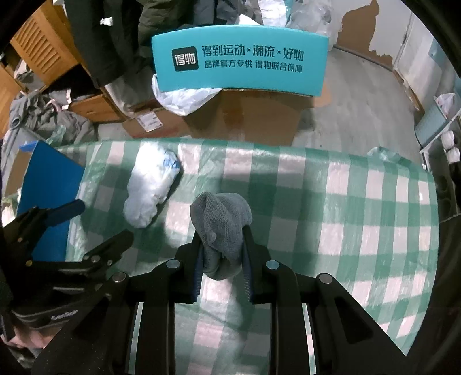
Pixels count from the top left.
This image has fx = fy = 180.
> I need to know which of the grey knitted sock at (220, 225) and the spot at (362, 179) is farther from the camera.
The spot at (362, 179) is deeper.
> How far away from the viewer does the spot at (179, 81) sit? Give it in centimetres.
That's 31.6 centimetres.
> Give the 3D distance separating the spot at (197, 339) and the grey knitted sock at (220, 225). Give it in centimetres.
I'd say 17.3 centimetres.
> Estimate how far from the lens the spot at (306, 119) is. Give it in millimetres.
The depth is 636 millimetres.
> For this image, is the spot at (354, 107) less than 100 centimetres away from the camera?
Yes
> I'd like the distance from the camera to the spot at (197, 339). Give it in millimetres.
Its depth is about 153 millimetres.
